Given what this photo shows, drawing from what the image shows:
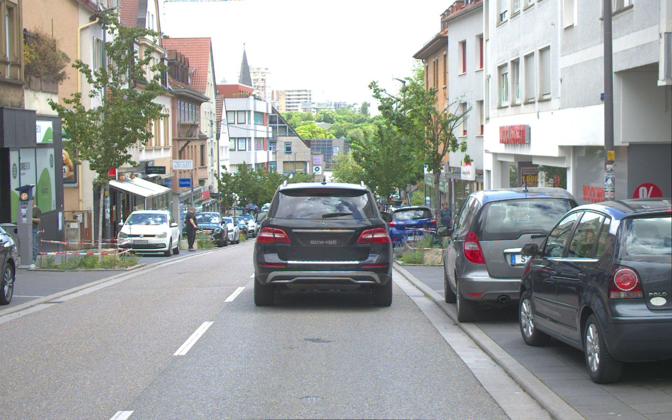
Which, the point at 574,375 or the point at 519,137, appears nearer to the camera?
the point at 574,375

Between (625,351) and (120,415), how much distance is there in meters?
3.83

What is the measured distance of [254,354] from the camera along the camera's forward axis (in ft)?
38.5

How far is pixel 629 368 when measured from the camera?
9.30m

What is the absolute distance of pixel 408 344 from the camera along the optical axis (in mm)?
12537

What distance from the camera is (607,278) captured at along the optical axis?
30.4 ft

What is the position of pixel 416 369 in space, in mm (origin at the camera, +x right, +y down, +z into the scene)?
(753, 1475, 10880)

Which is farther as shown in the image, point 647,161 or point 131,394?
point 647,161

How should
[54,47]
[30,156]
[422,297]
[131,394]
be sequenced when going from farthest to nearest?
[54,47], [30,156], [422,297], [131,394]

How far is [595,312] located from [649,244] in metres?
0.72

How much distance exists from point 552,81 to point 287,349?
78.9ft

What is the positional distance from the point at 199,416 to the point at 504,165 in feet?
120

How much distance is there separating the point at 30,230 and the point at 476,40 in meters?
31.0

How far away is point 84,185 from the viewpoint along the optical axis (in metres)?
47.3

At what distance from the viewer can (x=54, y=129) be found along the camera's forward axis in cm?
3782

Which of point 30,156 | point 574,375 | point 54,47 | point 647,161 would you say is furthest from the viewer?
point 54,47

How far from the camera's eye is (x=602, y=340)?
954cm

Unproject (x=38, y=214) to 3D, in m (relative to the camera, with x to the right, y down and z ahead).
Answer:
(-6.71, 0.20, 27.29)

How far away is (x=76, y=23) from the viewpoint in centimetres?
4724

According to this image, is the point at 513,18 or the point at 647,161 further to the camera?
the point at 513,18

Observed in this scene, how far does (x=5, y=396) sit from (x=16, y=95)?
75.6 ft

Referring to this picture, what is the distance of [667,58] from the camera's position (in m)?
22.7

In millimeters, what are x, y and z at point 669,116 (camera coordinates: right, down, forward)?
(7257, -1912, 25961)
